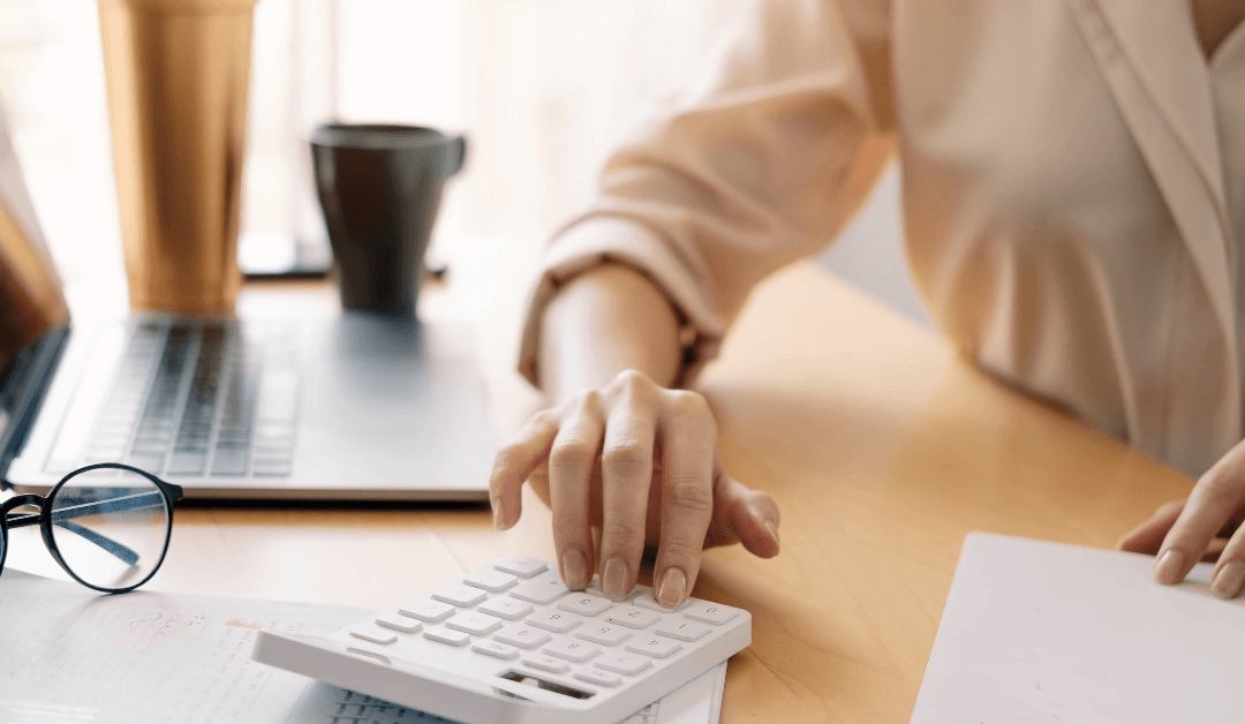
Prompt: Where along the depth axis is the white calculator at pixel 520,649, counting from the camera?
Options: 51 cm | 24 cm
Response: 51 cm

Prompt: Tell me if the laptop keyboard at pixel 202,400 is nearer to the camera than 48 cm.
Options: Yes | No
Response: No

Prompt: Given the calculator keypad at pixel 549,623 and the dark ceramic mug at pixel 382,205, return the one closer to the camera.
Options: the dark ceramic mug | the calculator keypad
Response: the calculator keypad

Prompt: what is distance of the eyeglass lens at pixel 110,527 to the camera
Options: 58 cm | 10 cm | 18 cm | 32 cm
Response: 58 cm

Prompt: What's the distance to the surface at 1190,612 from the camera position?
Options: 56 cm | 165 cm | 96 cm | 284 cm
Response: 56 cm

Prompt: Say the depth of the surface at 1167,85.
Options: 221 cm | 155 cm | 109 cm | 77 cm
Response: 77 cm

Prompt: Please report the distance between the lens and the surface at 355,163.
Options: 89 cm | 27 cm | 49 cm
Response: 89 cm

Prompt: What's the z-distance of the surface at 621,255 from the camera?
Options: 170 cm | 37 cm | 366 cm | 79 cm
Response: 79 cm

